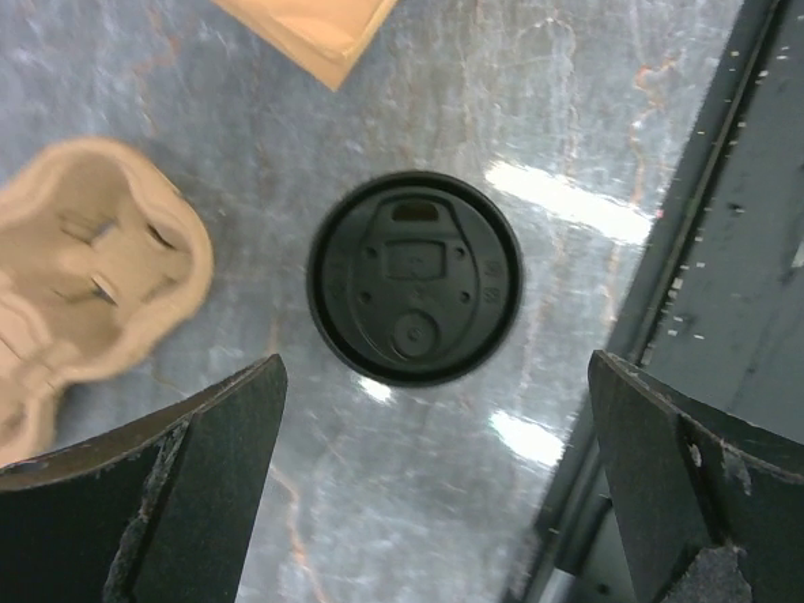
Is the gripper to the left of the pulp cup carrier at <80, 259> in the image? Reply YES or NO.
NO

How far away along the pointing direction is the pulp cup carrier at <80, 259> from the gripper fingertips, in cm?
Around 12.4 cm forward.

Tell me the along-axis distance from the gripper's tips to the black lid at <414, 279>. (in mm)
I'd say 58 mm.

